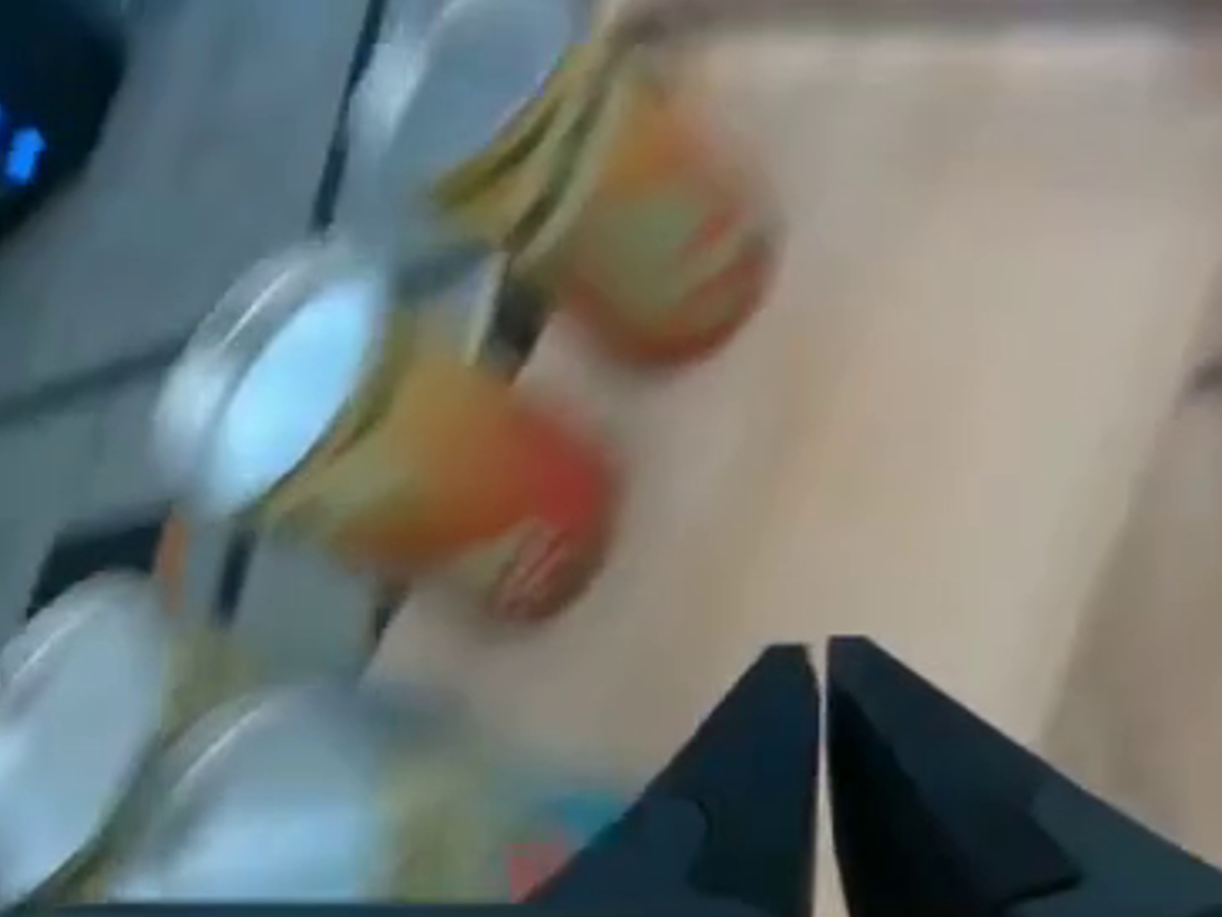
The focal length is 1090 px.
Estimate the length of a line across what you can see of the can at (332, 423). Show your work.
Physical span ≈ 11.3 cm
Opposite edges: (209, 321), (555, 608)
Apparent span = √((555 − 209)² + (608 − 321)²) = 450 px
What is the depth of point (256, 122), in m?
2.745
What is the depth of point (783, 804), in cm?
7.0
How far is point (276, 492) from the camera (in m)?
0.231
